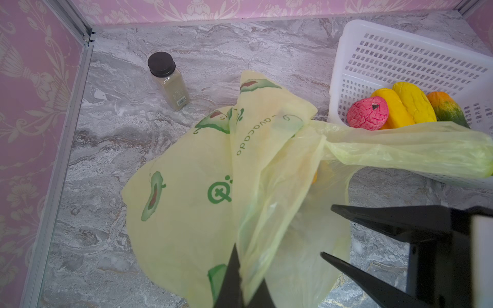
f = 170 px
Prompt: Turn this picture through a full turn: is the yellow pepper at (413, 97) then on the left or right of it?
Response: Right

Prompt: If a hand at the photo's centre retreats from the small bottle at (167, 75), does it go right or left?
Response: Right

Prompt: Sweeping your eyes across from the right edge, would the yellow pepper at (413, 97) be seen before or after the midpoint?
Response: Before

